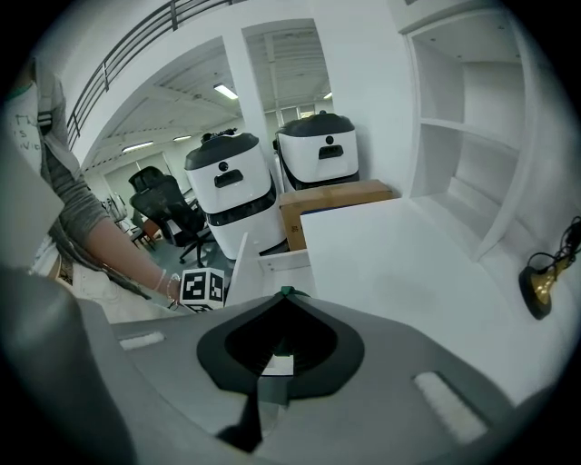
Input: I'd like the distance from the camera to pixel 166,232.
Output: Approximately 110.7 centimeters.
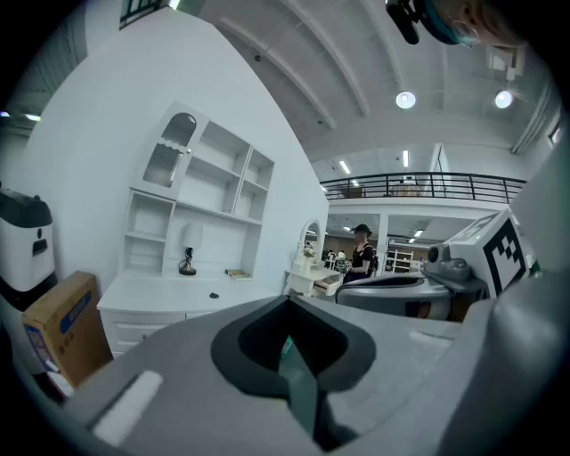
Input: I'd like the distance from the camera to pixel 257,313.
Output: Approximately 7.3 centimeters.
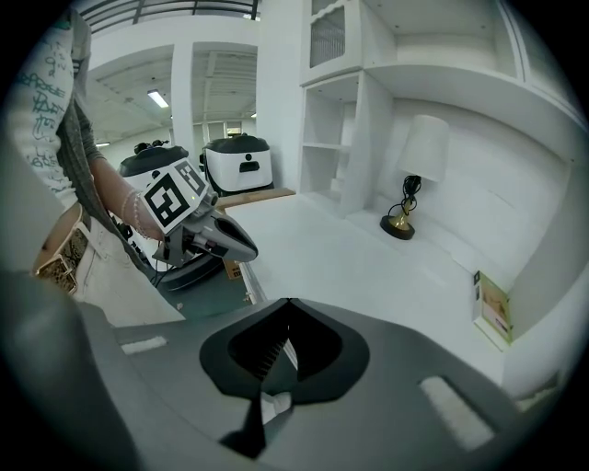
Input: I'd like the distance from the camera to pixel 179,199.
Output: Approximately 13.8 centimeters.
